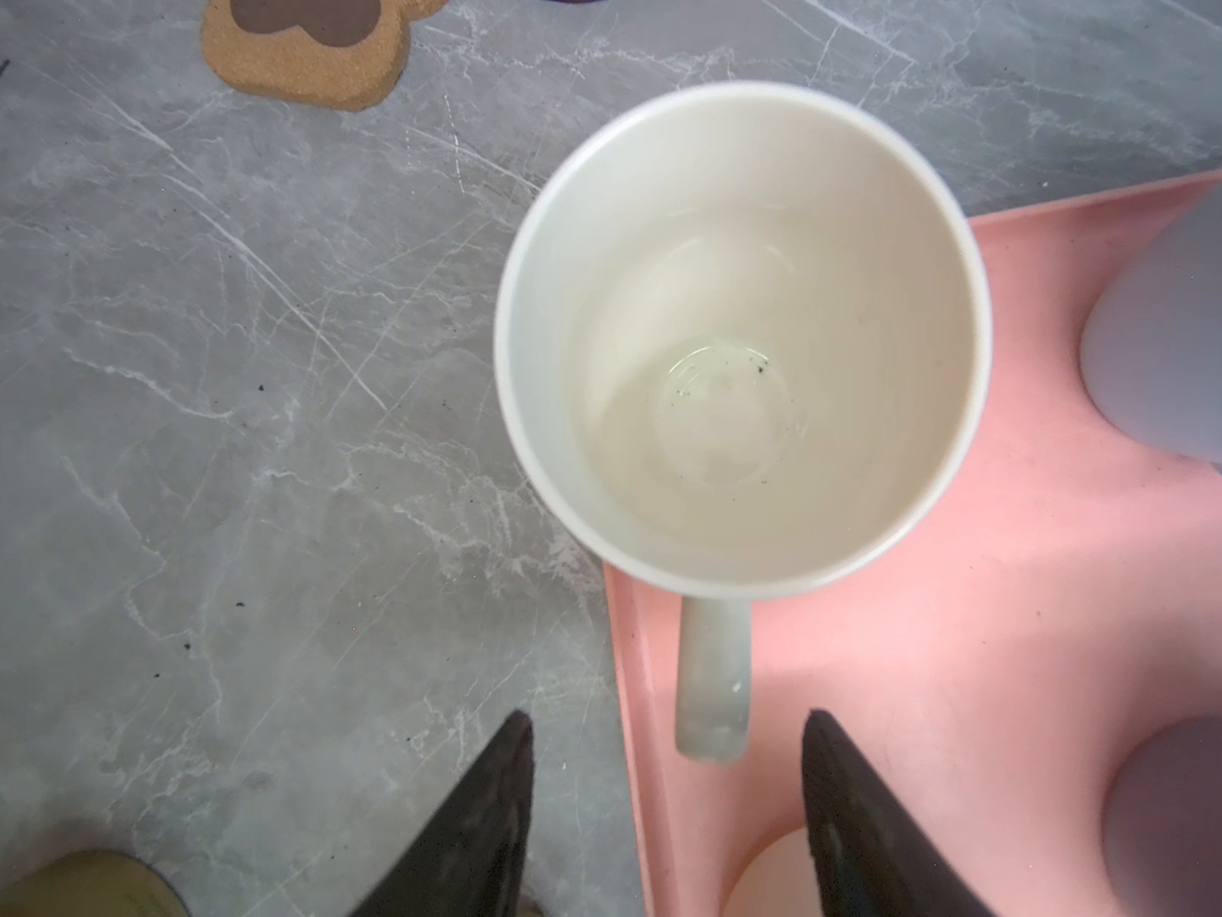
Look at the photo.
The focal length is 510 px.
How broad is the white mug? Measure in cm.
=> 8.0 cm or so.
